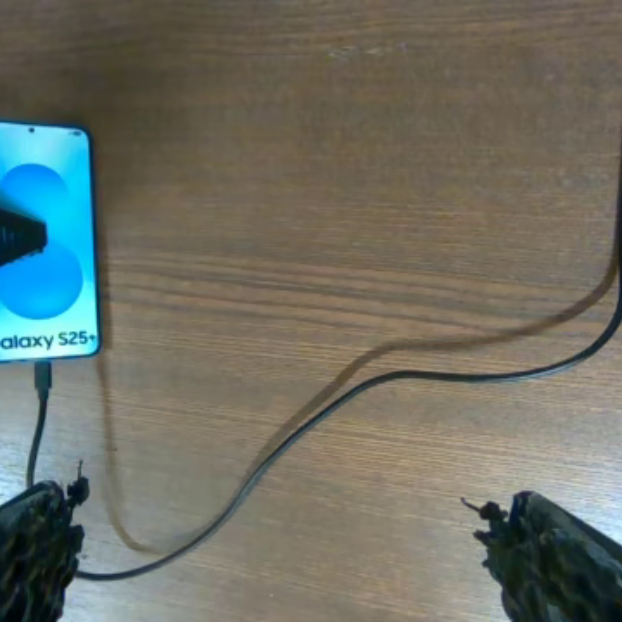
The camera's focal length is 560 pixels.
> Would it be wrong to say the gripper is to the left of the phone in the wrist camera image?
Yes
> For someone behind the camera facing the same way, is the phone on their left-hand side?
Yes
